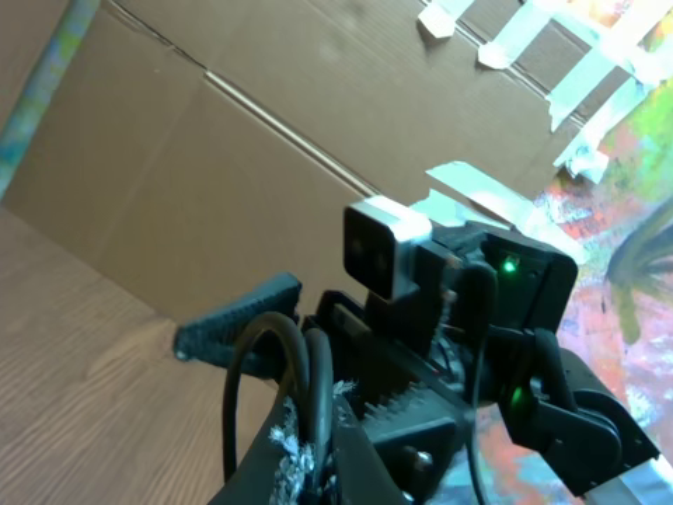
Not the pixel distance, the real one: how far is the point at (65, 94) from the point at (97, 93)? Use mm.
61 millimetres.
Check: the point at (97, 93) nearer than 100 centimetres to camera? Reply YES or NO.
YES.
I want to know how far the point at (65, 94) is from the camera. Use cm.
79.5 centimetres.
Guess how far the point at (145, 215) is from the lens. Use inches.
33.3 inches.
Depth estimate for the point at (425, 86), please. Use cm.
77.1 centimetres.
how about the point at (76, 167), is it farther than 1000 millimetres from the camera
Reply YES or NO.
NO.
